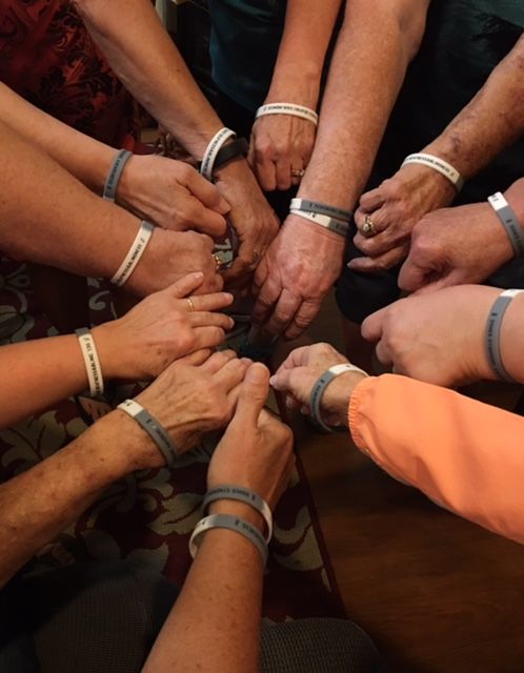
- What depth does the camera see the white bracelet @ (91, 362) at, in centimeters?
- 89.1cm, roughly.
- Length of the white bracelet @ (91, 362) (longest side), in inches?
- Around 2.7in, longest side.
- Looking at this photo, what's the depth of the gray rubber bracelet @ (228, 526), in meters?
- 0.816m from the camera.
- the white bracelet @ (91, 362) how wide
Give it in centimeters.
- It measures about 1.4cm.
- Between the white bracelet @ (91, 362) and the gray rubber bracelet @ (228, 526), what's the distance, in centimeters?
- Around 20.6cm, point to point.
